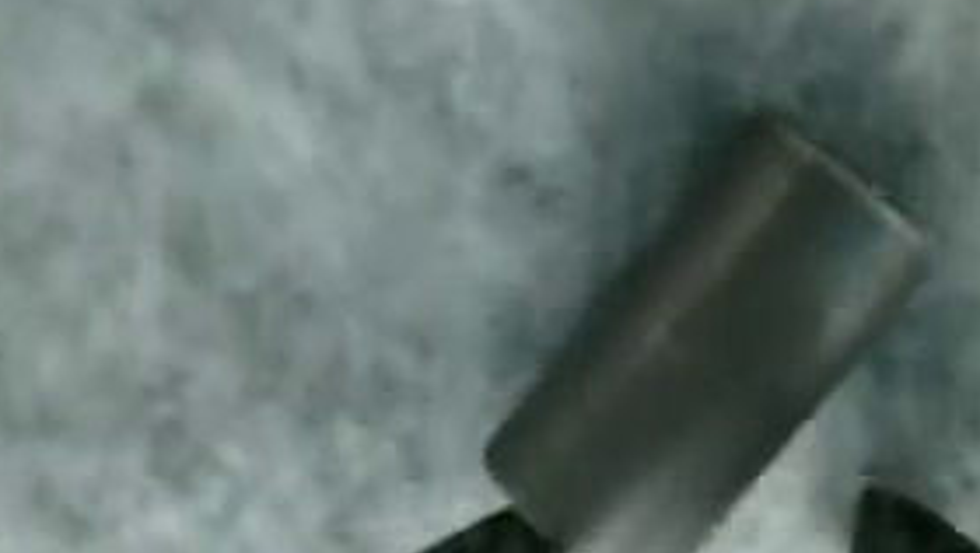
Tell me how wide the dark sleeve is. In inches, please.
0.7

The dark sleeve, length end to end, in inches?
1.4

